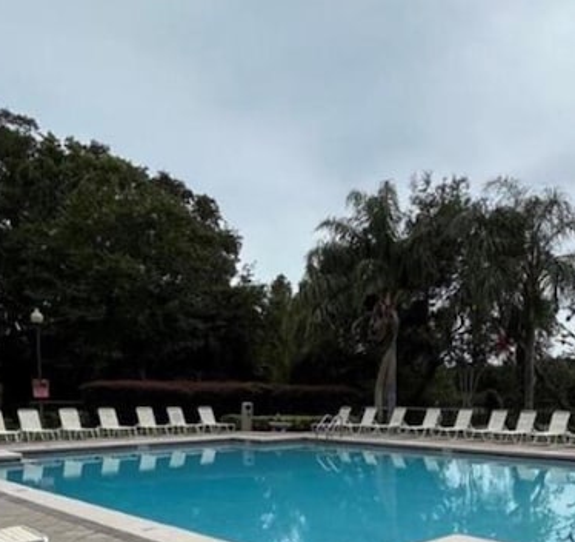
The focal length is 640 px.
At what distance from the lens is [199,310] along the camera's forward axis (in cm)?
2193

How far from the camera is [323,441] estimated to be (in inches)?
650

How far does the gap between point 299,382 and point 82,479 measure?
35.6 feet

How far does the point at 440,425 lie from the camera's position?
17259mm

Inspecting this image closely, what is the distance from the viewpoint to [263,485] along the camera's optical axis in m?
11.1

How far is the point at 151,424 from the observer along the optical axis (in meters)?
17.2

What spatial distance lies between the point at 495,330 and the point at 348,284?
14.0 ft

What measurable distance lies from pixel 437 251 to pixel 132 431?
377 inches

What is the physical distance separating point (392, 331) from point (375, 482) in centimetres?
742

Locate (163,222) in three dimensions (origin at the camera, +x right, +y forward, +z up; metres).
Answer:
(-3.93, 21.25, 1.50)

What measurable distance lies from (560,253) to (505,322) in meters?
2.27

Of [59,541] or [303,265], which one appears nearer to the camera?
[59,541]

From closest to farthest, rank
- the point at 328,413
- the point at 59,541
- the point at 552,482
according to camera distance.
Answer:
the point at 59,541, the point at 552,482, the point at 328,413

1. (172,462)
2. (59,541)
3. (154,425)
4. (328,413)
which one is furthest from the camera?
(328,413)

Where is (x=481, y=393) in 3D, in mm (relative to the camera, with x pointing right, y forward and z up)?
(6210, 19581, -3894)

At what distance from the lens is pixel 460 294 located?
16931mm

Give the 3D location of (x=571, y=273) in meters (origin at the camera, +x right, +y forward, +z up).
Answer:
(7.19, 15.61, -0.05)

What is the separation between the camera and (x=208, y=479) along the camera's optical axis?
11.7m

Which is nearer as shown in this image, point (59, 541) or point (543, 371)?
point (59, 541)

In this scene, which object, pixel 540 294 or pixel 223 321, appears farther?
pixel 223 321

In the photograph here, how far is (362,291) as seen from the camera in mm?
17463

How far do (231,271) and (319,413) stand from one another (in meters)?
6.59

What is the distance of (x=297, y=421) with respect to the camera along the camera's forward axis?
18.5m
